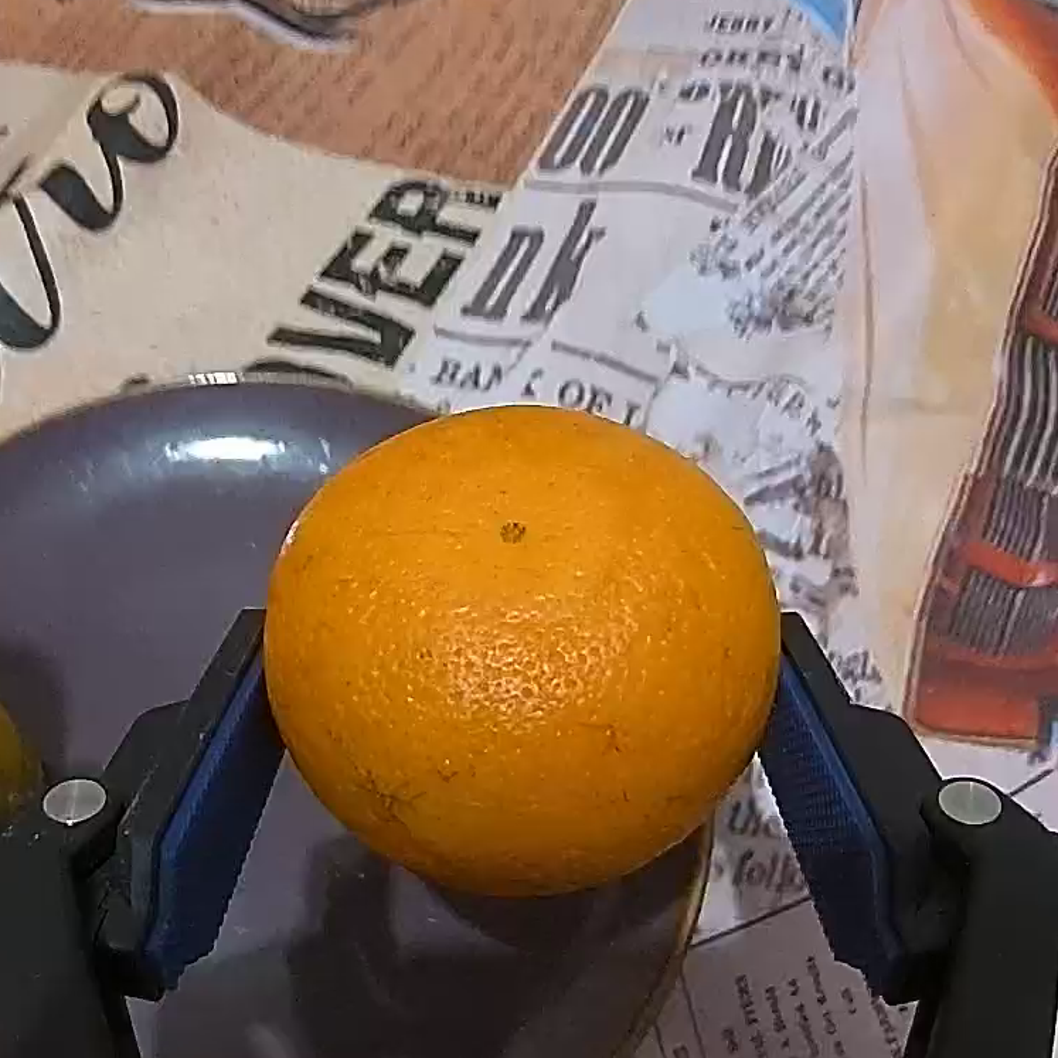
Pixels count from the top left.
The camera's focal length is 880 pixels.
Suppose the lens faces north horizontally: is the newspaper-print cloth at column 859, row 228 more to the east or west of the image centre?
east
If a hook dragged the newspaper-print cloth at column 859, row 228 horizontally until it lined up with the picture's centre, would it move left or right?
left
